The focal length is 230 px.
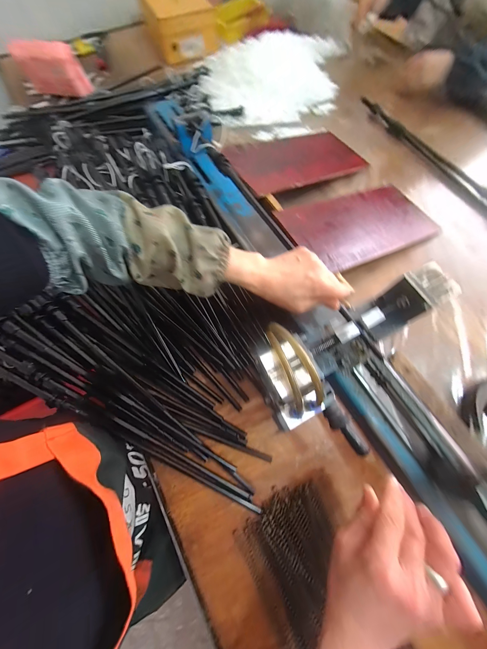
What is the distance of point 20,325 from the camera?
14.35 inches

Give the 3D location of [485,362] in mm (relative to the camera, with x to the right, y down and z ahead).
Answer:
(429, 68, 408)

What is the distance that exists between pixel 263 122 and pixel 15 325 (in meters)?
0.782

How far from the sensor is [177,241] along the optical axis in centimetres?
26.0

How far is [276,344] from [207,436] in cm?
21.2

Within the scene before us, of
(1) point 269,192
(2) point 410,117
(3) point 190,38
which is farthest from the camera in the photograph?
(3) point 190,38

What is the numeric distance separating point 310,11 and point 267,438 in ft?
4.454

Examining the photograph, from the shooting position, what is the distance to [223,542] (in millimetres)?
323

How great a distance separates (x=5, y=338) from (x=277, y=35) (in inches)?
48.25

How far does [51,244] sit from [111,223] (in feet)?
0.175

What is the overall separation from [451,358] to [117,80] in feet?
4.114

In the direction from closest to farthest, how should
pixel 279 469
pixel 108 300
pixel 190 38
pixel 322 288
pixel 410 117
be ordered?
pixel 322 288 → pixel 279 469 → pixel 108 300 → pixel 410 117 → pixel 190 38

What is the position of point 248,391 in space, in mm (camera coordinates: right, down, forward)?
(9, 115, 397)

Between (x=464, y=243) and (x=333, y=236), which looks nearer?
(x=333, y=236)

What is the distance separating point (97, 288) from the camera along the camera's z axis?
40.9cm

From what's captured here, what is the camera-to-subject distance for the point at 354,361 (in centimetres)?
32.8

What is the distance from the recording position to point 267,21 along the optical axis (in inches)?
32.92

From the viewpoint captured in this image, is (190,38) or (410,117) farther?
(190,38)

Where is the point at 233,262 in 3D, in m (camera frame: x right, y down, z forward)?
(-0.012, -0.075, 0.280)

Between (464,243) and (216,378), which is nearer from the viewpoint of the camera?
(216,378)

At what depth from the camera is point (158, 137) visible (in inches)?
18.45

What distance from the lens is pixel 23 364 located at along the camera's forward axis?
13.87 inches

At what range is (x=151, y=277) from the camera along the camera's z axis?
28.8 cm
